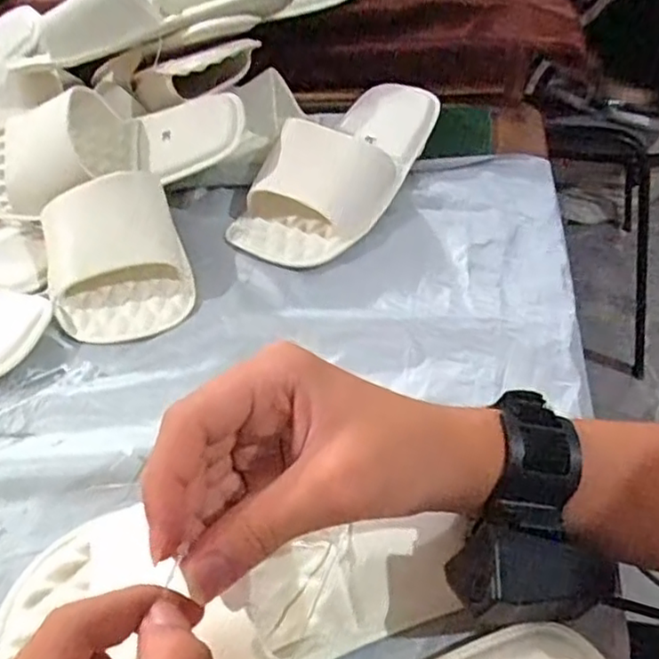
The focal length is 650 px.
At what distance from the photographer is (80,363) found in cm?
42.8

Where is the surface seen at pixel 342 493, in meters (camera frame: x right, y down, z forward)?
(0.005, 0.061, 0.242)

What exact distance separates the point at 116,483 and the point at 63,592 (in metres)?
0.061

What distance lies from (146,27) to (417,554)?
463 millimetres

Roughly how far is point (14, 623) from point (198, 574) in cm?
13.2

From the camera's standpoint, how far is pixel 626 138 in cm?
96.4

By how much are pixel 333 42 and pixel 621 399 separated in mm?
903

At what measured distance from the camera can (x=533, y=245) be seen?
1.626 ft

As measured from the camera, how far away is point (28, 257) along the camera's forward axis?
1.651 ft

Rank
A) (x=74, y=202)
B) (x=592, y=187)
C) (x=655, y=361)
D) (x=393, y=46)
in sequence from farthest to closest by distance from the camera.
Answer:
(x=592, y=187), (x=655, y=361), (x=393, y=46), (x=74, y=202)

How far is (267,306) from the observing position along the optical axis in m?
0.454

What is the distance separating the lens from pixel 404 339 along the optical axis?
0.424 meters

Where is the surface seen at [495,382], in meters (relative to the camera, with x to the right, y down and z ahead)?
(0.102, 0.033, 0.400)

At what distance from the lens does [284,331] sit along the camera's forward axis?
0.437 m

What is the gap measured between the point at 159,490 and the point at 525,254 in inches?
13.62

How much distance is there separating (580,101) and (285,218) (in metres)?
0.703

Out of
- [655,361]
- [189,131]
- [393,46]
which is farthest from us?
[655,361]

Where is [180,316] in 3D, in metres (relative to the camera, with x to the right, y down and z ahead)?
(-0.103, -0.009, 0.451)

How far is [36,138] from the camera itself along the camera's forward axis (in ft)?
1.628

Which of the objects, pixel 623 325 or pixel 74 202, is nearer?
pixel 74 202

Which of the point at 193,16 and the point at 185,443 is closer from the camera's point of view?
the point at 185,443

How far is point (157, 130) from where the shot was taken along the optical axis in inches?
20.33

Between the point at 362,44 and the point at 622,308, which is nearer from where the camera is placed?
the point at 362,44
